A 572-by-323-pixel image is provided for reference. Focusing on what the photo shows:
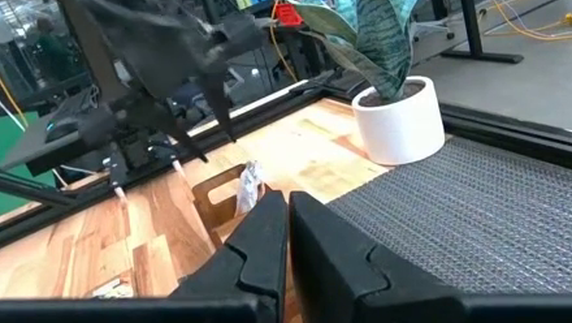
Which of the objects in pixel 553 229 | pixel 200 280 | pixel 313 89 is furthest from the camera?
pixel 313 89

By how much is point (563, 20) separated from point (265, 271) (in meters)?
4.058

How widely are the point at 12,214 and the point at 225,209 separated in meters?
0.547

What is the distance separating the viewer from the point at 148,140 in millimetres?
738

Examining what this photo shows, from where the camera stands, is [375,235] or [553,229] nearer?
[553,229]

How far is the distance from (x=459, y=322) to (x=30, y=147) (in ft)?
3.939

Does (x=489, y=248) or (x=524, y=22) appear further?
(x=524, y=22)

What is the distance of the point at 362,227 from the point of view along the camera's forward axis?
1.369 ft

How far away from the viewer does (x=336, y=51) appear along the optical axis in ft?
1.539

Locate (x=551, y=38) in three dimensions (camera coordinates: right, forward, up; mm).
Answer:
(1905, 3119, 889)

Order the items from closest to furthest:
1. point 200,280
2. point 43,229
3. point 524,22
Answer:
point 200,280 < point 43,229 < point 524,22

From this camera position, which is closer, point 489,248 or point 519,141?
point 489,248

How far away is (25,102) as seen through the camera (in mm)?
3428

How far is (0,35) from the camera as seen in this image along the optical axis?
323.2 cm

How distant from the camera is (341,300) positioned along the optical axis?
0.066 m

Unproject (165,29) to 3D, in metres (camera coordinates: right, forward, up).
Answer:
(-0.088, 0.297, 0.096)

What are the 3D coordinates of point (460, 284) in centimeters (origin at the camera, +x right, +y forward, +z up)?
(12.5, 31.9, -8.8)

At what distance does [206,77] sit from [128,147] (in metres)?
0.429

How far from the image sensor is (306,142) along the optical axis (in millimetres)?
657

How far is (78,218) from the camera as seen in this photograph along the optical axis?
679mm

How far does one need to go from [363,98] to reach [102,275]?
0.381 m

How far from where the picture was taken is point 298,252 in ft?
0.300

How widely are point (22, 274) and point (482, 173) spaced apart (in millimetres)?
585
